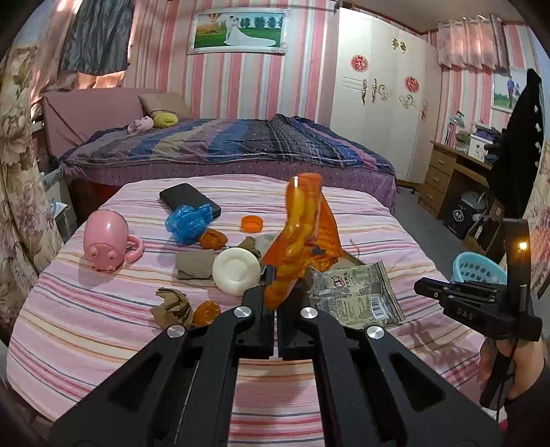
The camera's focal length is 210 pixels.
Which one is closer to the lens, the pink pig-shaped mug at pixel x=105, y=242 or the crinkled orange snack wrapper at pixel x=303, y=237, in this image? crinkled orange snack wrapper
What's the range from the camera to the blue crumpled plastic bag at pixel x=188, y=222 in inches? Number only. 11.5
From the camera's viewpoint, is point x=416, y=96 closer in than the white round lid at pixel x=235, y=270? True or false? False.
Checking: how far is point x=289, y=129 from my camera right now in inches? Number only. 63.1
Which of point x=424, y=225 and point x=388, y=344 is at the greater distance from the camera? point x=424, y=225
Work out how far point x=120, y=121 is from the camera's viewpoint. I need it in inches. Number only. 59.0
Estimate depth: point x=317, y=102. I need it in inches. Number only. 99.2
